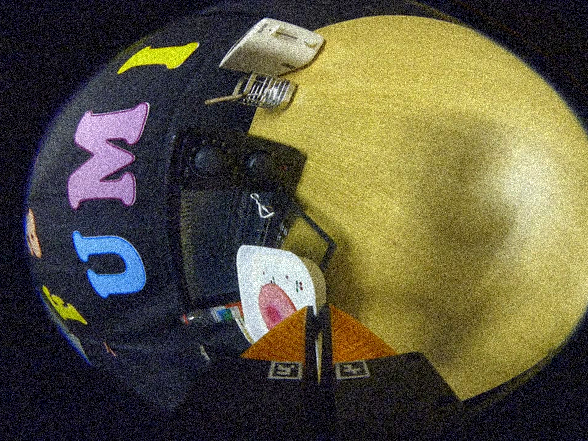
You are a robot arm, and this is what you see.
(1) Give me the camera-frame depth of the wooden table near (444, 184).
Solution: 5.6in.
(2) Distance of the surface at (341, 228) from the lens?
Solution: 9.4in.
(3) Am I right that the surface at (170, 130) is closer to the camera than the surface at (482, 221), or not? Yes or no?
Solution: No.
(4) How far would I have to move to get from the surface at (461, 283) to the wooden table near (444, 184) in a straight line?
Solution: 4.4in.
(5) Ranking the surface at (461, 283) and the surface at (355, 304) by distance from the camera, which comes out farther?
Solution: The surface at (355, 304).
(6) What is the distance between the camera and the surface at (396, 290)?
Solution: 7.0in.
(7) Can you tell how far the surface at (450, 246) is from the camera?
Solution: 5.4in.
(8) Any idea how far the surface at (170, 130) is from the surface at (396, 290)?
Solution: 28.7in.
